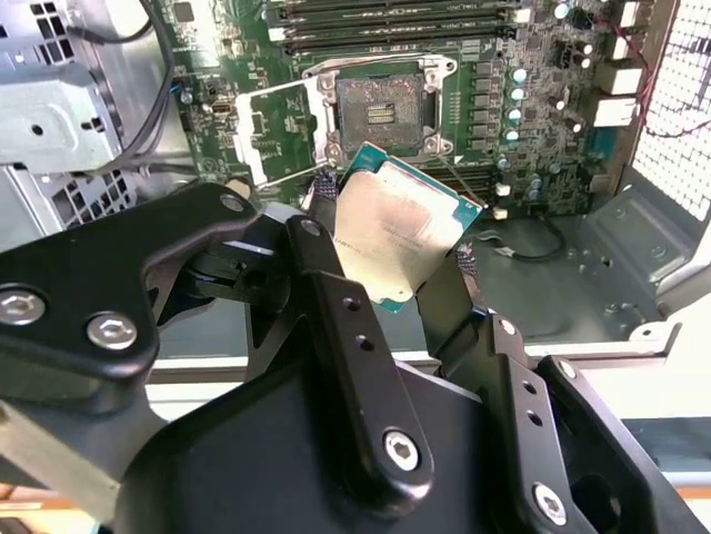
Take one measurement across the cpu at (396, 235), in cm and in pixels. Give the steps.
Real span ≈ 4.2 cm
Edge pixels: (335, 200), (441, 262)
Span in pixels = √((441 - 335)² + (262 - 200)²) = 123 px
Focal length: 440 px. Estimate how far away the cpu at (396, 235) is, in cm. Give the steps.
Distance = focal length · real span / span in pixels = 440 · 4.2 / 123 = 15.0 cm
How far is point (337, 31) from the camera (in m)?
0.277
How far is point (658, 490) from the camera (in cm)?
8.3
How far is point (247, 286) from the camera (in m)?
0.107
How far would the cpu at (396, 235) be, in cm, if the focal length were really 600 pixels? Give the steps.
Distance = focal length · real span / span in pixels = 600 · 4.2 / 123 = 20.5 cm
